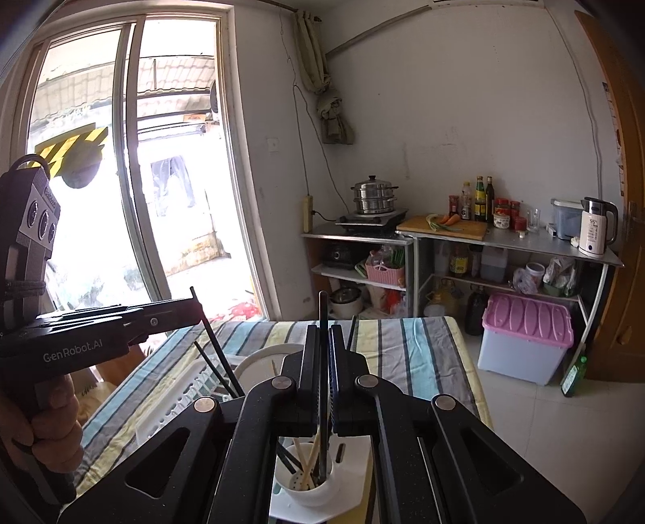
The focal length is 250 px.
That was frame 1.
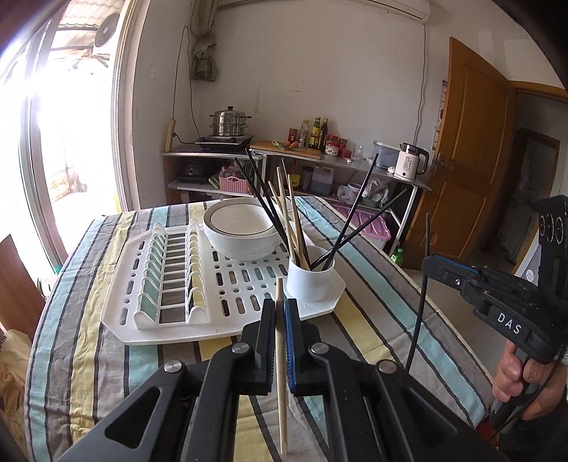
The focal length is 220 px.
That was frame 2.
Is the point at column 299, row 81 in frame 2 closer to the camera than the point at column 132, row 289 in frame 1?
no
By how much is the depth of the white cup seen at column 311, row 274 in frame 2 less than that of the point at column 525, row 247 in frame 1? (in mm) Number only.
482
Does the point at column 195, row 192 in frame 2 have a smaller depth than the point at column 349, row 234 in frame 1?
no
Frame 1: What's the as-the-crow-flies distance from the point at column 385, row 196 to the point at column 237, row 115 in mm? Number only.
984
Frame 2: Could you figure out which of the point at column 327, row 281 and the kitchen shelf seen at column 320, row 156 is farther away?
kitchen shelf seen at column 320, row 156
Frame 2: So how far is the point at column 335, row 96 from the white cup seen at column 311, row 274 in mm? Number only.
1622
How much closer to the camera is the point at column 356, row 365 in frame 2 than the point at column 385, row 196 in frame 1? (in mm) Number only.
1277
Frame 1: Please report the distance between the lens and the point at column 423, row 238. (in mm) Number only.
1194
